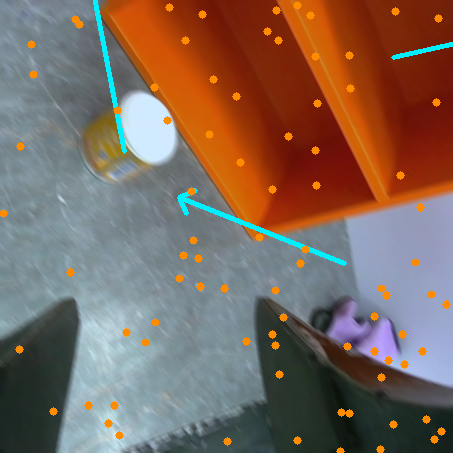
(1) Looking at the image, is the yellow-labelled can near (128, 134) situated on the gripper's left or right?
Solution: Left.
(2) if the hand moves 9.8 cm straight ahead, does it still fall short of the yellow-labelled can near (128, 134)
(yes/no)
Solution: Yes.
